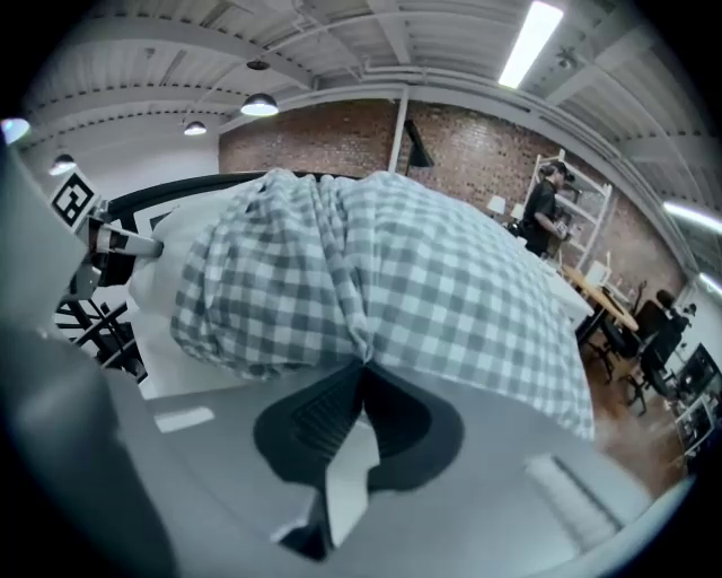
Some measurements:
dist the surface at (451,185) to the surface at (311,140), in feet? 8.9 feet
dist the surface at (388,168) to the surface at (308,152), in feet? 5.6 feet
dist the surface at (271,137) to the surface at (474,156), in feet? 13.6 feet
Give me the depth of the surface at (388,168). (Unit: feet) 8.1 feet
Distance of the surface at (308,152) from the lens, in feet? 9.3 feet
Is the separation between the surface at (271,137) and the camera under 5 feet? no
